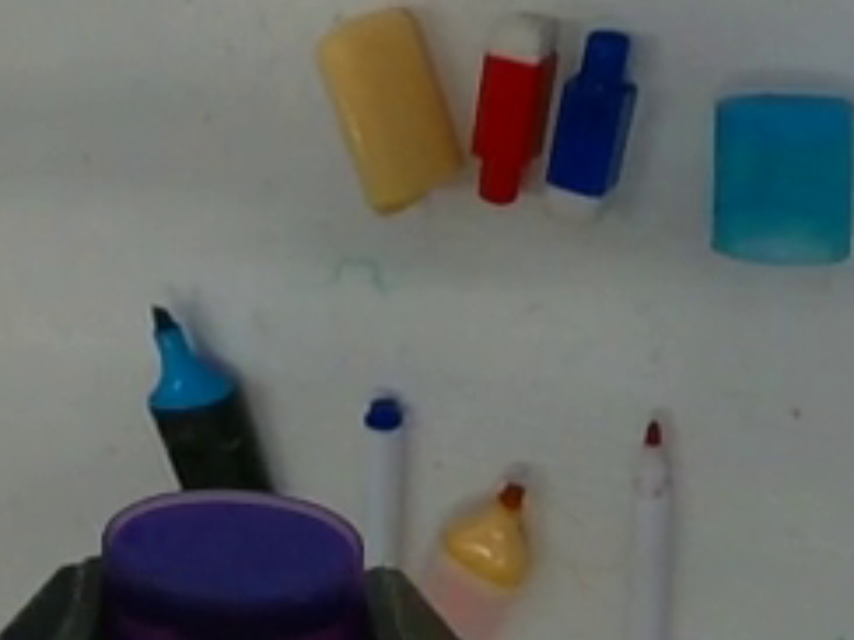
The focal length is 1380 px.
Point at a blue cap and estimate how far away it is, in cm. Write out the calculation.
Location: (600, 99)
Opposite edges: (579, 192), (611, 31)
Span in pixels = √((611 - 579)² + (192 - 31)²) = 164 px
Real span ≈ 3.4 cm
Distance = focal length × real span / span in pixels = 1380 × 3.4 / 164 = 28.6 cm
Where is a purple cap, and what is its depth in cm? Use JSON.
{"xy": [236, 589], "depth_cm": 13.0}
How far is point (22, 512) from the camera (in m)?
0.453
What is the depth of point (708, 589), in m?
0.325
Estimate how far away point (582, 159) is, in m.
0.287
